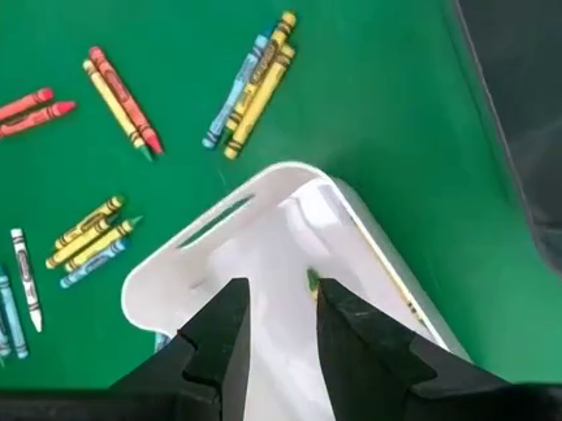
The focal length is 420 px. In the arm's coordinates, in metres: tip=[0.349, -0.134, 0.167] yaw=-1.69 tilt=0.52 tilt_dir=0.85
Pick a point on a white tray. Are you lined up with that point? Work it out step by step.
White tray: at (229, 247)
Going straight down, the gripper lands at: (381, 242)
Offset right in the picture: about -0.100 m
Offset up in the picture: about -0.007 m
Picture right, in the arm's axes = (cos(yaw), sin(yaw)) = (cos(-1.69), sin(-1.69)) = (-0.119, -0.993)
Picture up, in the arm's axes = (-sin(yaw), cos(yaw)) = (0.993, -0.119)
Move = offset right * picture right + offset up * picture up = -0.100 * (-0.119, -0.993) + (-0.007) * (0.993, -0.119) = (0.005, 0.100) m
Goal = tip + move = (0.349, -0.134) + (0.005, 0.100) = (0.354, -0.034) m
Distance to move = sqrt(0.005^2 + 0.100^2) = 0.100 m
Lined up (within 0.02 m)? 0.100 >= 0.02, so no
